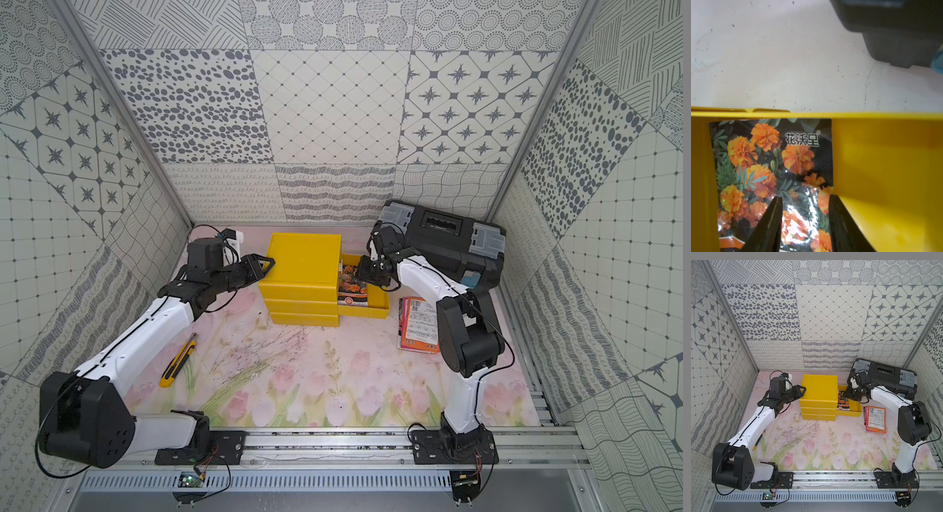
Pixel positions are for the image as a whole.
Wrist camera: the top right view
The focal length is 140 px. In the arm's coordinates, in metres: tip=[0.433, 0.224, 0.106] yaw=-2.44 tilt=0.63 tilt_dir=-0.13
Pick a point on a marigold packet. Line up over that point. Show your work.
Marigold packet: at (770, 166)
Where the gripper would land: (810, 197)
Gap right in the image ≈ -0.033 m
Gap up in the image ≈ 0.019 m
Image right, in the arm's axes = (cos(yaw), sin(yaw)) = (cos(-2.44), sin(-2.44)) = (-0.764, -0.645)
Image up, in the arm's axes = (-sin(yaw), cos(yaw)) = (0.645, -0.764)
Move = gap right × image right + gap up × image up = -0.033 × (-0.764, -0.645) + 0.019 × (0.645, -0.764) = (0.037, 0.007) m
New position = tip + move = (0.433, 0.224) + (0.037, 0.007) = (0.470, 0.231) m
Length of the move = √(0.037² + 0.007²) = 0.038 m
Lined up before moving (within 0.02 m)? 0.038 ≥ 0.02, so no
